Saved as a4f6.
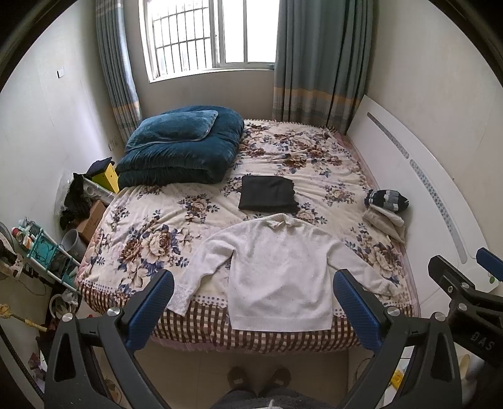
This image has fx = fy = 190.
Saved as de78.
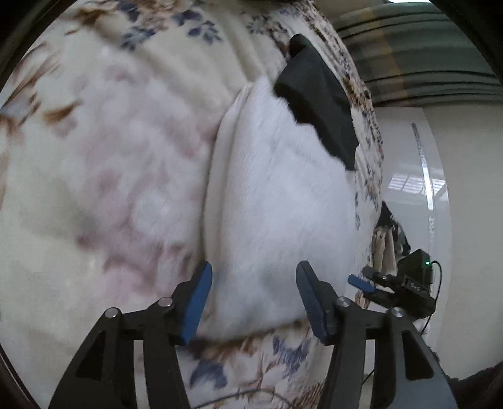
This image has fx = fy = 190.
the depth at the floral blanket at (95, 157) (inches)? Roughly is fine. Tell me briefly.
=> It's 4 inches away.
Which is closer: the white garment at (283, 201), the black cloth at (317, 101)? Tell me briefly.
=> That's the white garment.
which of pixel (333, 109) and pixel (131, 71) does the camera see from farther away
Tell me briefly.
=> Pixel (333, 109), I'd say.
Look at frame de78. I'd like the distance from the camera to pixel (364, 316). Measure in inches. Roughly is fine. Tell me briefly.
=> The camera is 3 inches from pixel (364, 316).
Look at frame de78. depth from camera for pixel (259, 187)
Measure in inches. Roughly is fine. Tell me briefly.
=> Approximately 6 inches.
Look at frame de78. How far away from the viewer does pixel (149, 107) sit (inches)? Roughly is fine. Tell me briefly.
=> Close to 5 inches.
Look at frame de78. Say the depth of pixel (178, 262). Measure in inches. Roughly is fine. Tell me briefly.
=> I'd estimate 6 inches.
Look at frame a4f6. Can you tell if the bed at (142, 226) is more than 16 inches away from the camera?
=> Yes
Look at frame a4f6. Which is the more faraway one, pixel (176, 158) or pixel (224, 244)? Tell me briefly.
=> The more distant is pixel (176, 158).
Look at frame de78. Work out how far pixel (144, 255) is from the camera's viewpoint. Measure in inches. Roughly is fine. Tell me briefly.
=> I'd say 5 inches.
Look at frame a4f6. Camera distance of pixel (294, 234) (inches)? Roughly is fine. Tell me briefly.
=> Approximately 38 inches.
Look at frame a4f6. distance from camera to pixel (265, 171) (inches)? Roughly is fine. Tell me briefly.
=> I'd say 49 inches.
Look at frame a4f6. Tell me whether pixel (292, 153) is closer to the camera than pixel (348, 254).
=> No
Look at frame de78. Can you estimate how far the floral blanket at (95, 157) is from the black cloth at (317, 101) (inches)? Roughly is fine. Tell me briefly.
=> About 14 inches.
